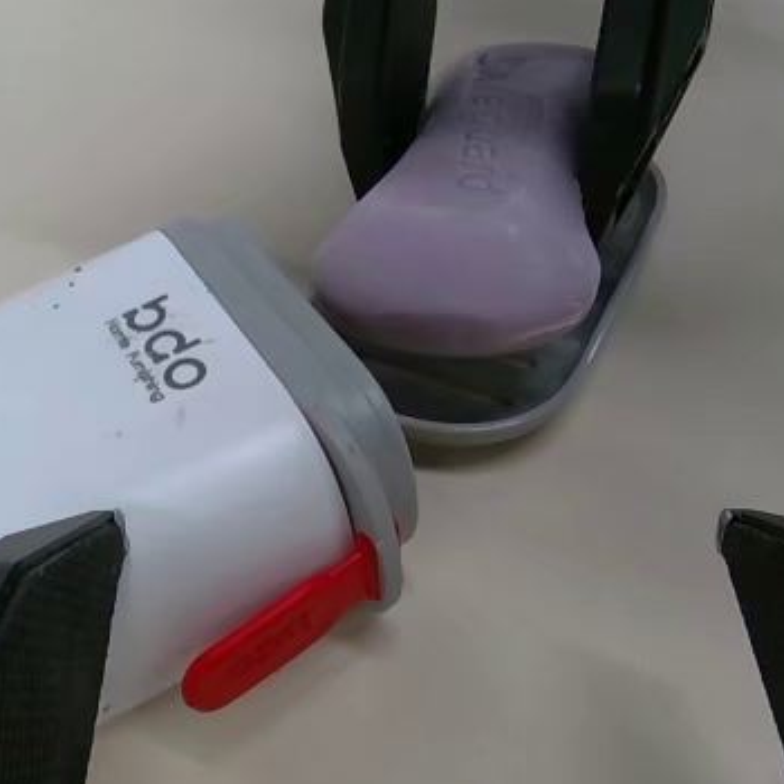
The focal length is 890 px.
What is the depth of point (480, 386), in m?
0.15
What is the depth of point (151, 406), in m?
0.12
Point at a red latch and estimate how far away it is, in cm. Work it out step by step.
Location: (305, 614)
Edges: (187, 703), (377, 561)
Span in the image = √((377 − 187)² + (703 − 561)²) = 237 px
Physical span ≈ 3.1 cm
Distance = focal length × physical span ÷ span in the image = 890 × 3.1 ÷ 237 = 11.6 cm
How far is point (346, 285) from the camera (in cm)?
14.2
